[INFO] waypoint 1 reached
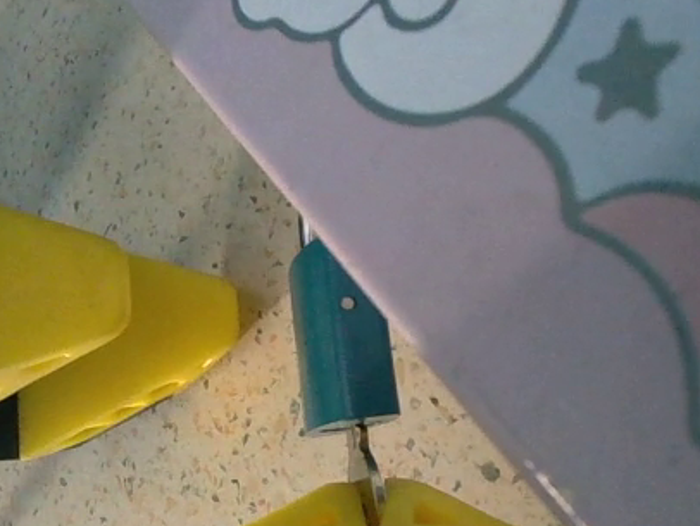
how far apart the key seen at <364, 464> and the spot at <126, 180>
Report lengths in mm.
157 mm
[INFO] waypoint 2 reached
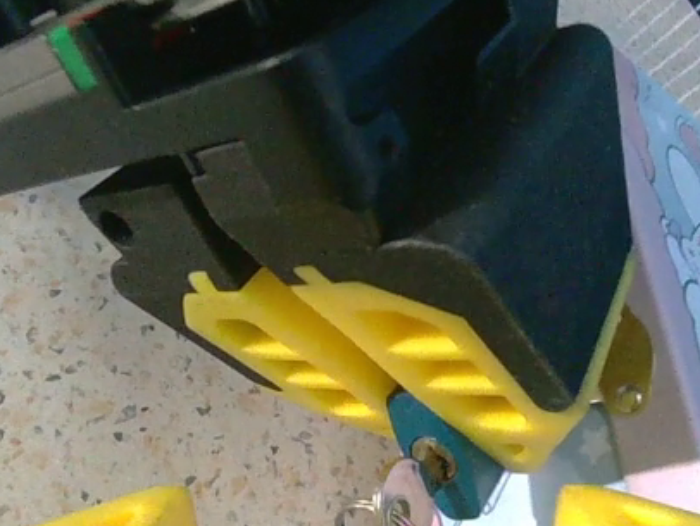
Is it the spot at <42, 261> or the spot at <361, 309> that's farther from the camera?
the spot at <42, 261>
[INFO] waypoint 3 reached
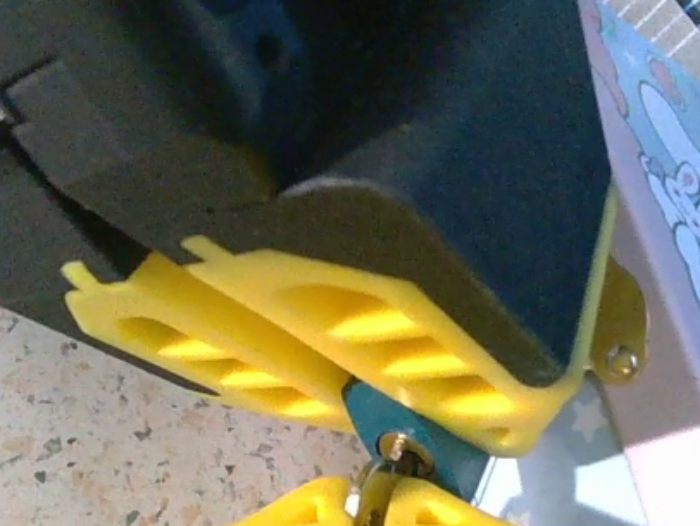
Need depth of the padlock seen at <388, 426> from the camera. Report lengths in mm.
90 mm
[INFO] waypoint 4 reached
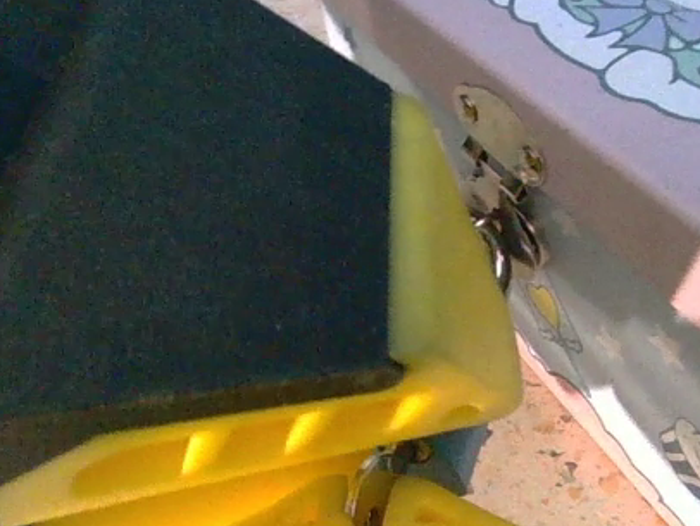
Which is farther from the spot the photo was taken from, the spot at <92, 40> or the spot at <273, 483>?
the spot at <273, 483>
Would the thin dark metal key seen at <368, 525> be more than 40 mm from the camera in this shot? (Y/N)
Y
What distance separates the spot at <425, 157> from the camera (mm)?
70 mm
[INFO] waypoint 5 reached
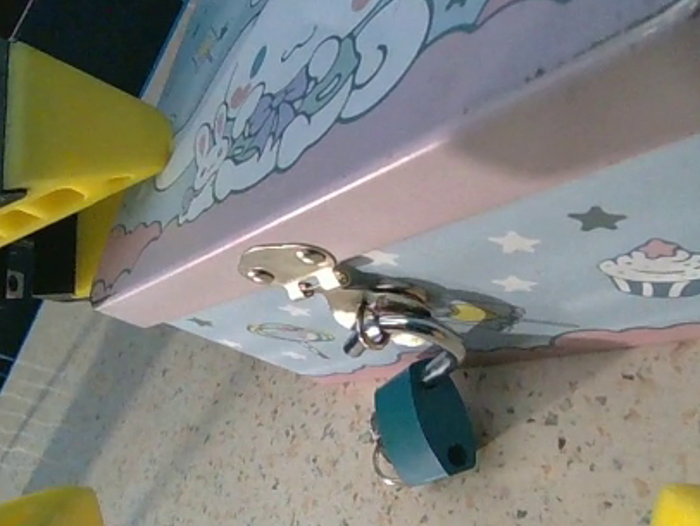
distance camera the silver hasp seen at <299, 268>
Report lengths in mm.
119 mm
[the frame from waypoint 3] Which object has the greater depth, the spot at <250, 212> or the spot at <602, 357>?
the spot at <602, 357>
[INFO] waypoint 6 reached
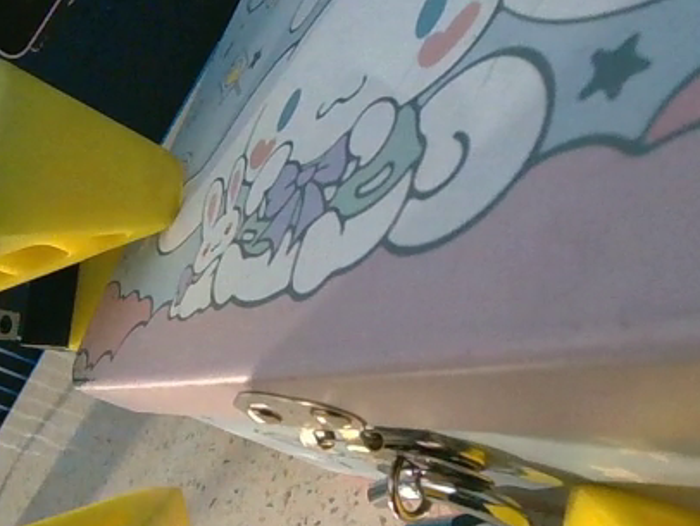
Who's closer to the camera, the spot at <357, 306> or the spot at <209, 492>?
the spot at <357, 306>
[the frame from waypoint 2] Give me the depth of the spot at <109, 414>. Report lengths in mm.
153 mm
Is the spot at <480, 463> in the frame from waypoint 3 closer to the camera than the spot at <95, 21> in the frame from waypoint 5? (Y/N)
Y
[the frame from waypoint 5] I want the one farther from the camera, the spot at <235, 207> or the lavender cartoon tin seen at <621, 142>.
the spot at <235, 207>
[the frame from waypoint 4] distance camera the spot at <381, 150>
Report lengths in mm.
68 mm
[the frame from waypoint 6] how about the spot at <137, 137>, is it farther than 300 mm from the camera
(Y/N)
N
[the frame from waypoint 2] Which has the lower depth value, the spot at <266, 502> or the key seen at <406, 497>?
the key seen at <406, 497>
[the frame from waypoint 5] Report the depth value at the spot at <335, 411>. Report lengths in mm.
201 mm
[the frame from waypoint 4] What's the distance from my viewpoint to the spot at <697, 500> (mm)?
108 mm
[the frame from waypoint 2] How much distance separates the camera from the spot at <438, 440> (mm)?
105 mm
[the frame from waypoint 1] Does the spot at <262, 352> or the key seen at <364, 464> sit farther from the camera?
the spot at <262, 352>
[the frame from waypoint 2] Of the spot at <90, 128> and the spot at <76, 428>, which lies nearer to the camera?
the spot at <90, 128>
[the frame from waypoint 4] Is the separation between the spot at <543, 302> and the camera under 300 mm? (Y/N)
Y
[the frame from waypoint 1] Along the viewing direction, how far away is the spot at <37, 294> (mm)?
97 mm
